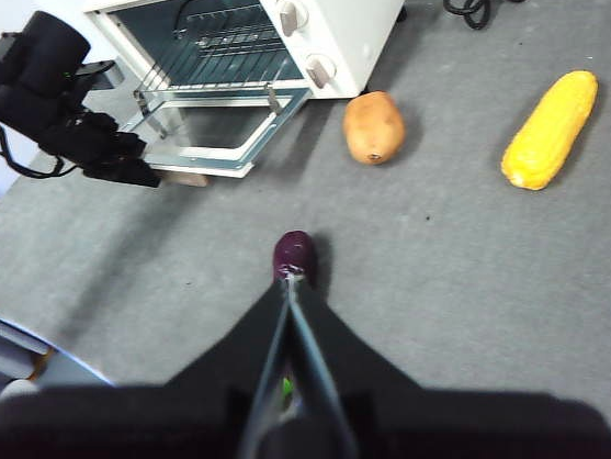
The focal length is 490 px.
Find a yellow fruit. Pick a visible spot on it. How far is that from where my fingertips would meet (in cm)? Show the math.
Where the fingertips would meet: at (293, 289), depth: about 13.4 cm
Yellow fruit: at (538, 152), depth: about 42.1 cm
Forward = object depth - fingertip depth = 42.1 - 13.4 = 28.7 cm
Right of the fingertips: about 20.7 cm
Down from the fingertips: about -6.1 cm
Distance = sqrt(forward^2 + right^2 + down^2) = sqrt(28.7^2 + 20.7^2 + (-6.1)^2) = 35.9 cm
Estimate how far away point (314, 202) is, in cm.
55.5
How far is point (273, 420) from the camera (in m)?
0.101
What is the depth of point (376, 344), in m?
0.428
